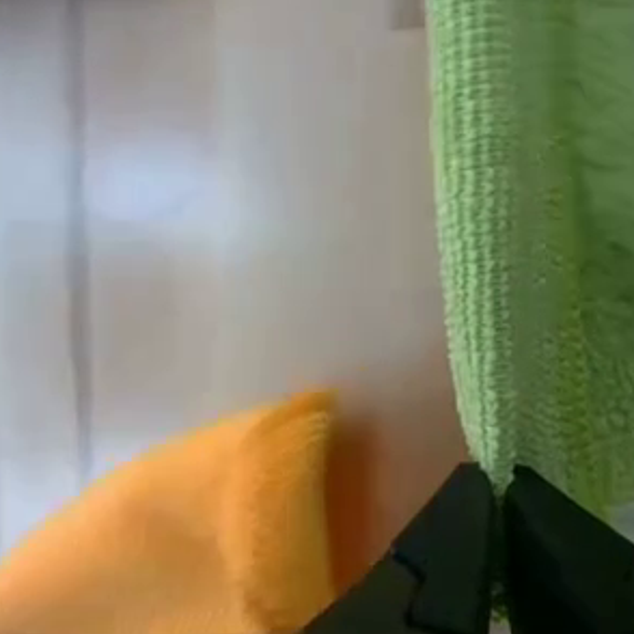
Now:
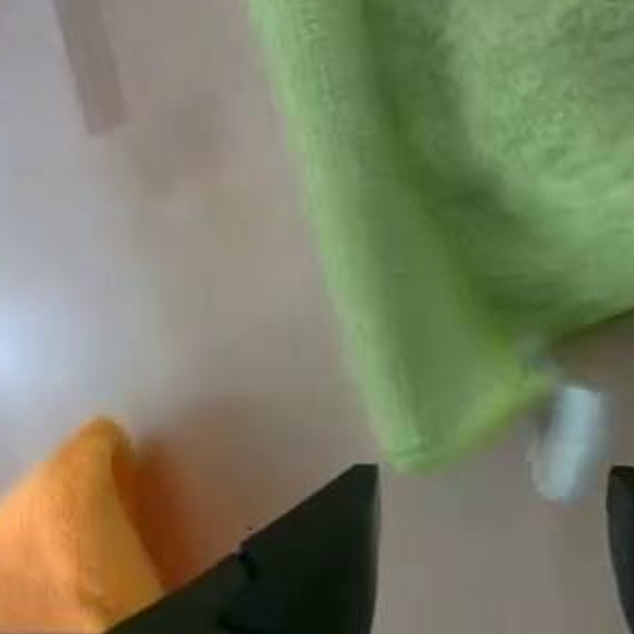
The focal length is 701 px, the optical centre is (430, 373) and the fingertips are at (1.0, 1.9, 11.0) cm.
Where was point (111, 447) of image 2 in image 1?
[326, 423]
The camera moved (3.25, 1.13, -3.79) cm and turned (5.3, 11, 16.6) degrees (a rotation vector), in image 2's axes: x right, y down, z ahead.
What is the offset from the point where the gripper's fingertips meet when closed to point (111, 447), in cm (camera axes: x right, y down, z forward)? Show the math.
Match in image 1: (326, 423)
Lens distortion: small
With the camera's turn undone = (326, 423) rotated by (-5.3, -11, -16.6) degrees = (212, 542)
Disparity in x = 212 - 111 = 101 px
Pixels from centre = 212 - 430 = -218 px
Depth = (focal length * move right - pixels from centre * move ahead) / disparity = (701 * 3.25 - (-218) * (-3.79)) / 101 = (2278.25 - 826.22) / 101 = 1452.03 / 101 = 14.4 cm
Right of the camera = (x - centre x) * depth / focal length = (111 - 430) * 14.4 / 701 = -6.6 cm
Down from the camera = (y - centre y) * depth / focal length = (447 - 373) * 14.4 / 701 = 1.5 cm
From the fingertips = (right, down, depth) - fingertips = (-6.6, 1.5, 14.4) - (1.0, 1.9, 11.0) = (-7.6, -0.4, 3.4) cm
Between the fingers? no
